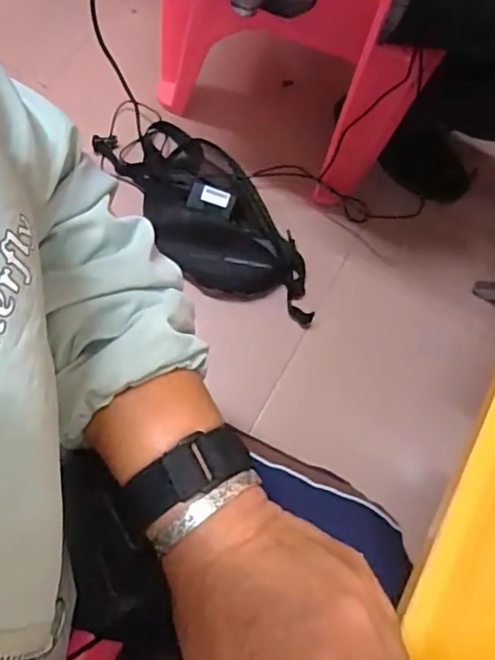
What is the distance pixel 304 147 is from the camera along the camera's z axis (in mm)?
1048

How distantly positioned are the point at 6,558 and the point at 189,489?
92 millimetres

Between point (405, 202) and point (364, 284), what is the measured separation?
165 millimetres

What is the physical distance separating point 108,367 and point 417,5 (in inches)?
20.35

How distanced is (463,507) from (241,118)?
0.827 metres

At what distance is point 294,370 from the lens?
0.892 meters

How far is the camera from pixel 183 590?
10.38 inches

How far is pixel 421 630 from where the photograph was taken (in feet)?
1.258

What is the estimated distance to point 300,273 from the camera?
2.998 feet

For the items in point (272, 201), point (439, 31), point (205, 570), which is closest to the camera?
point (205, 570)

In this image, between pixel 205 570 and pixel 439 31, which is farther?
pixel 439 31

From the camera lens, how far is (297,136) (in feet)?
3.404

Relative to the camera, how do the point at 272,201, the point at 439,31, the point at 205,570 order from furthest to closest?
the point at 272,201 → the point at 439,31 → the point at 205,570

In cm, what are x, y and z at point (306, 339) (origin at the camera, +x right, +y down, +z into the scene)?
(8.6, 0.1, 90.1)

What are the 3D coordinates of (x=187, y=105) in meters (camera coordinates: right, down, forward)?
(-0.111, -0.416, 0.981)

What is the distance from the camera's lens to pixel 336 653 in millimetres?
239

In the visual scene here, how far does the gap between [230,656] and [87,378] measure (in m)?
0.125

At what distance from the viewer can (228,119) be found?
3.371 feet

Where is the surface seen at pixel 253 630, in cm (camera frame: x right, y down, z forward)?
(0.0, 10.9, 24.5)

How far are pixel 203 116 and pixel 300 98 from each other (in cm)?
18.3

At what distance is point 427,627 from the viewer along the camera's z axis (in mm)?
384
